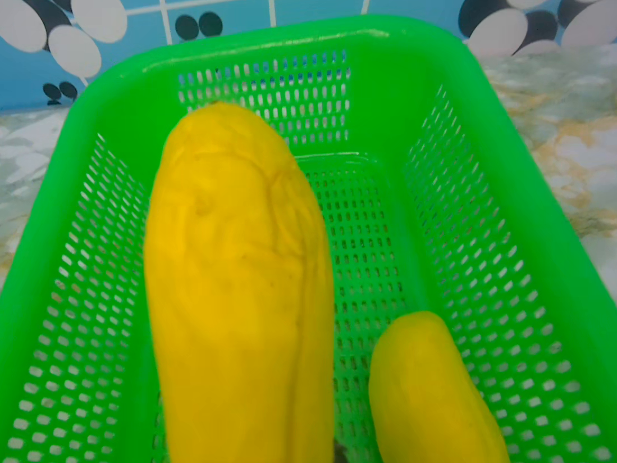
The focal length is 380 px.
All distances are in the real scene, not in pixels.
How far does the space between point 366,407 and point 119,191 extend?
8.36 inches

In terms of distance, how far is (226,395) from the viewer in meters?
0.06

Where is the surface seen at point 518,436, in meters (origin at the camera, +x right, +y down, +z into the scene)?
(0.097, 0.092, 0.190)

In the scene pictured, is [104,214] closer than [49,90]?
Yes

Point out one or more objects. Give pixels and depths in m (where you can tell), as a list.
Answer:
- long yellow toy fruit (238,298): 0.067 m
- green mesh plastic basket (563,326)

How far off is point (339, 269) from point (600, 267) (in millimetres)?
169

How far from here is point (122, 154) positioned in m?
0.27

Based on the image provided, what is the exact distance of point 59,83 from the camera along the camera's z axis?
41.8cm

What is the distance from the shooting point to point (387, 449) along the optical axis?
191 mm

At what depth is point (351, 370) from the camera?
9.38 inches

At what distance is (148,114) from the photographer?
0.28 m

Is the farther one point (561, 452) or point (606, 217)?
point (606, 217)

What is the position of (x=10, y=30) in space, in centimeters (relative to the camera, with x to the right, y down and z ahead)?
(-31.9, -20.2, 37.1)

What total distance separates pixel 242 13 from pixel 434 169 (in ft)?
0.84

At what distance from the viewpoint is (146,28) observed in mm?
385

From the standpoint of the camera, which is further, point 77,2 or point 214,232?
point 77,2

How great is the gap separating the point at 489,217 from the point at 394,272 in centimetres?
8.1

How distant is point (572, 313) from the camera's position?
0.538 ft
